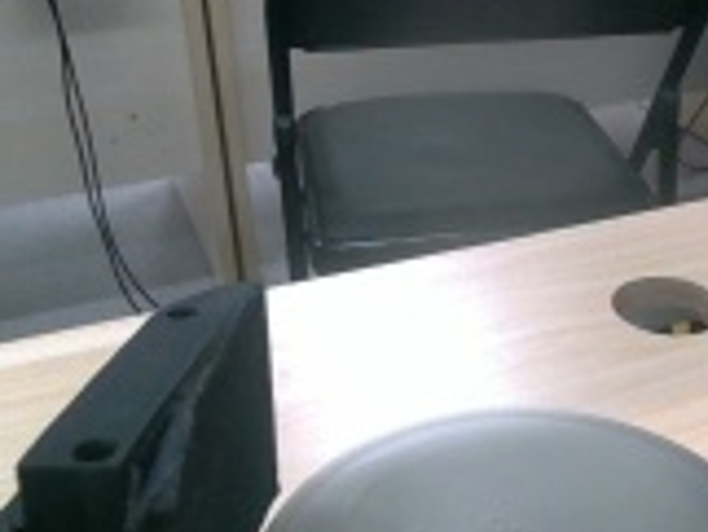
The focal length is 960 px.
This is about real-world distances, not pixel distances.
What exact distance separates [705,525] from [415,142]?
1167 mm

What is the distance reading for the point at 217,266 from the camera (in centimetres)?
166.9

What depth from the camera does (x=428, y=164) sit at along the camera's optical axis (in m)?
1.186

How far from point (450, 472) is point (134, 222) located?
153.6cm

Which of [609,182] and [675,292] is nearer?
[675,292]

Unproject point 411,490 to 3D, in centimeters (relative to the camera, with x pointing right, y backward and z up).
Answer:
(0.6, -10.0, -2.4)

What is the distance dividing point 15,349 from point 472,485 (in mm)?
434

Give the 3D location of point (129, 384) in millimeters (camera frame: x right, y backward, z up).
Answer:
(-18, -82, -10)

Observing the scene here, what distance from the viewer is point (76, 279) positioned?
5.057 feet

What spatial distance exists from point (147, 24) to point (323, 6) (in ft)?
1.961

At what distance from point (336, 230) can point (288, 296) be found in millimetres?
582

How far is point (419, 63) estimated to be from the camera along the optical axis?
1.575 m

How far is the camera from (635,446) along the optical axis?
0.351ft

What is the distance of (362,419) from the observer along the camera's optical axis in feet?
1.380

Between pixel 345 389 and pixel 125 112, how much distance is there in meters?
1.180

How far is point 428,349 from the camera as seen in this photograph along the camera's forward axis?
0.464 metres

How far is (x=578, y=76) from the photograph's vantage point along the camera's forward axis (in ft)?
5.496

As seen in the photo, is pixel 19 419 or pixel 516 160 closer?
pixel 19 419

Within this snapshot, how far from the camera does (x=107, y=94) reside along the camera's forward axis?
1510mm

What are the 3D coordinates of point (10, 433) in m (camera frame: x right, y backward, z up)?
(-0.148, -0.437, -0.074)

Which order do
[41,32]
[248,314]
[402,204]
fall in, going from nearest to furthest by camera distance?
1. [248,314]
2. [402,204]
3. [41,32]

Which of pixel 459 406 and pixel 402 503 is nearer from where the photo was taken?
pixel 402 503

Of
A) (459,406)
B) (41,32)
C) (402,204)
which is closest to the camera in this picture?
(459,406)
